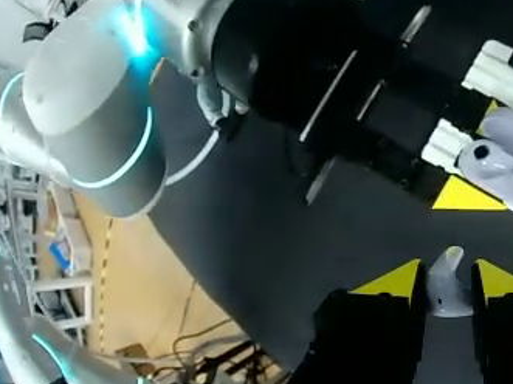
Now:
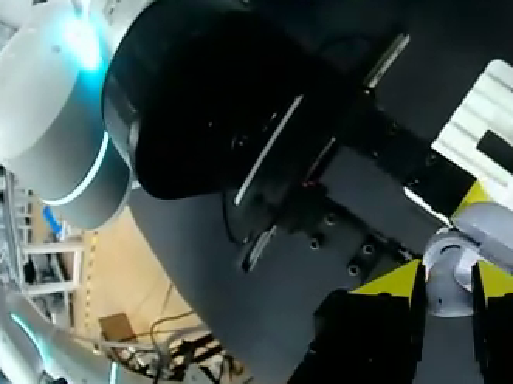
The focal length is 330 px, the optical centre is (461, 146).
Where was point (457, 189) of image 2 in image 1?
[480, 107]
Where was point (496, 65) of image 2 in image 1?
[491, 45]
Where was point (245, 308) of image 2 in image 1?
[277, 293]
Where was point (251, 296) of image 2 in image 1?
[283, 280]
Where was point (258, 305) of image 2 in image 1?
[289, 288]
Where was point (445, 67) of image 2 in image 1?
[447, 50]
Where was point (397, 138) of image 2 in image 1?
[431, 76]
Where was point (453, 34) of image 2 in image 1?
[451, 22]
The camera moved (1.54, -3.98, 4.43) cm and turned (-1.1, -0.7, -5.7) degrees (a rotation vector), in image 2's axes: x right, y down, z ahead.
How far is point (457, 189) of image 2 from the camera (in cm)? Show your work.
Match in image 1: (480, 107)
Lens distortion: small
Corrected for the turn = (480, 107) rotated by (1.1, 0.7, 5.7) degrees = (488, 103)
Disparity in y = 103 − 189 = -86 px
Pixels from centre = 103 − 146 = -43 px
Depth = (focal length × move down − pixels from centre × move ahead) / disparity = (330 × (-3.98) − (-43) × 4.43) / (-86) = (-1313.4 − (-190.49)) / (-86) = -1122.91 / (-86) = 13.1 cm
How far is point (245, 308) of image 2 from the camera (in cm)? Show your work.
Match in image 1: (277, 293)
Lens distortion: too large to triangulate
Estimated depth ≈ 29.2 cm
